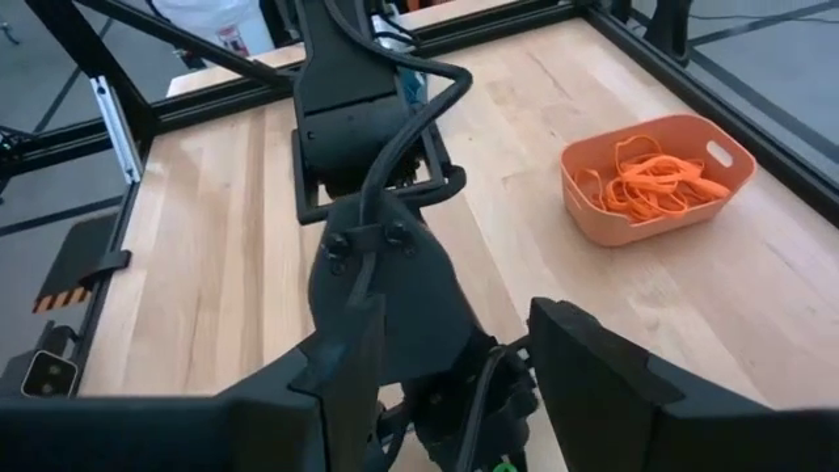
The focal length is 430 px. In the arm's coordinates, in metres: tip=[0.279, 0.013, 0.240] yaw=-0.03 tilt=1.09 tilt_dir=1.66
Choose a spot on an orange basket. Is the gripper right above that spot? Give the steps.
Orange basket: at (686, 135)
Spot straight below the gripper: below the image
Error right in the image ≈ 0.210 m
Error up in the image ≈ 0.297 m
Image right, in the arm's axes = (cos(yaw), sin(yaw)) = (cos(-0.03), sin(-0.03)) = (1.000, -0.030)
Image up, in the arm's axes = (-sin(yaw), cos(yaw)) = (0.030, 1.000)
Move = error right * image right + error up * image up = 0.210 * (1.000, -0.030) + 0.297 * (0.030, 1.000) = (0.219, 0.291) m
New position = tip + move = (0.279, 0.013) + (0.219, 0.291) = (0.498, 0.304) m
Length of the move = sqrt(0.219^2 + 0.291^2) = 0.364 m
Lined up (within 0.02 m)? 0.364 >= 0.02, so no
